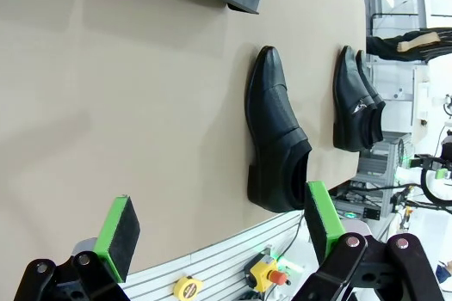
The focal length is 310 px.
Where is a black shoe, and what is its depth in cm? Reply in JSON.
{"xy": [281, 147], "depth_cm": 46.0}
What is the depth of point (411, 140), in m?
2.12
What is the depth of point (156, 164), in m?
0.38
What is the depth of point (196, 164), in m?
0.43
